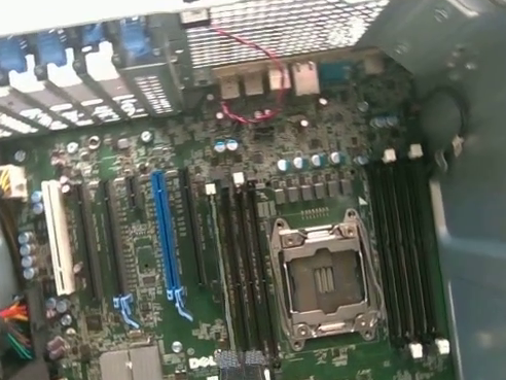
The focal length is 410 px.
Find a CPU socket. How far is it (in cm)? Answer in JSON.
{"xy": [321, 283], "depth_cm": 31.8}
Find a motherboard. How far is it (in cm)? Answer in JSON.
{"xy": [197, 234], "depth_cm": 31.5}
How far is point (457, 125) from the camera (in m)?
0.273
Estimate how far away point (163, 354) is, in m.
0.320
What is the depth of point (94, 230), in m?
0.318
